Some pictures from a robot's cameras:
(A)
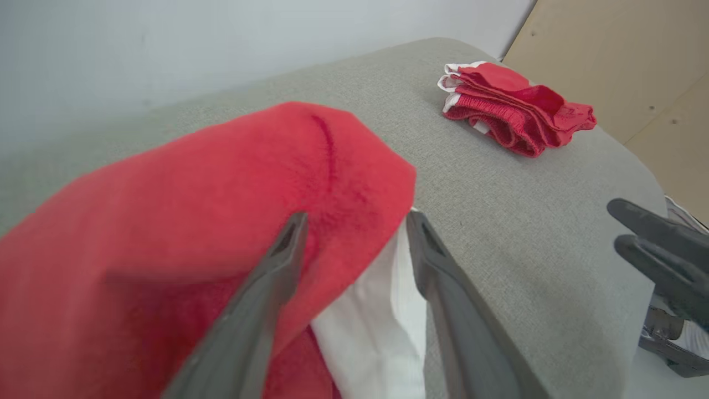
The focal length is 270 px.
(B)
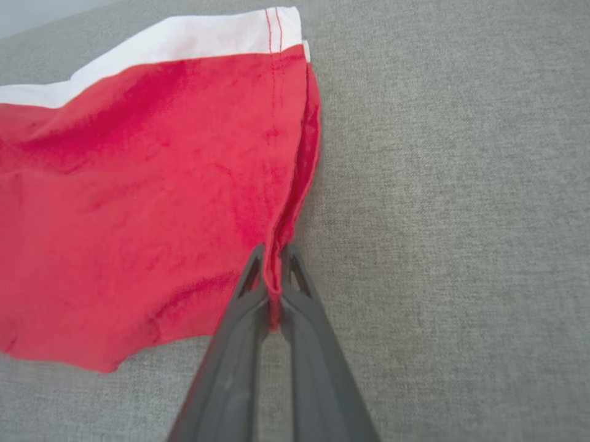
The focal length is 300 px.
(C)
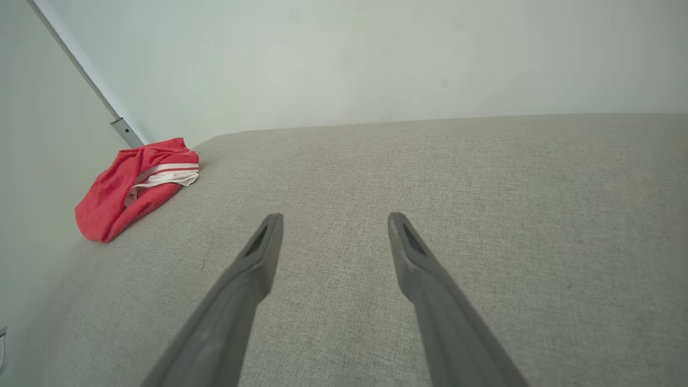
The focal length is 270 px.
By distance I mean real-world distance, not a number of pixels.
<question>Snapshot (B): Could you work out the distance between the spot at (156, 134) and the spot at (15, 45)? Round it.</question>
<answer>I'd say 24 centimeters.</answer>
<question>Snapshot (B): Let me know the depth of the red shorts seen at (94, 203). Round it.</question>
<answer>The camera is 13 centimeters from the red shorts seen at (94, 203).</answer>
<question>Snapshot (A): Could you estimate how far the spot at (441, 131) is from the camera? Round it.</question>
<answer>It's 30 centimeters away.</answer>
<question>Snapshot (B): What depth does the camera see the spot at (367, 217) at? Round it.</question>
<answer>The camera is 12 centimeters from the spot at (367, 217).</answer>
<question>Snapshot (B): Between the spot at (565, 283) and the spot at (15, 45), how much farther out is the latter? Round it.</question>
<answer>That's about 14 centimeters.</answer>
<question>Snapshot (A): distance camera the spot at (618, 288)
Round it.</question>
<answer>Approximately 22 centimeters.</answer>
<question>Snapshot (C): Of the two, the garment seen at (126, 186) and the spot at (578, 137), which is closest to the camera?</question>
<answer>It's the spot at (578, 137).</answer>
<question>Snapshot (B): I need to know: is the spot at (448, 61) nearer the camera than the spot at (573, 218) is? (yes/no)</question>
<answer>No</answer>
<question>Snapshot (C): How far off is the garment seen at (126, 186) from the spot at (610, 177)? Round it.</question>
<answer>54 centimeters or so.</answer>
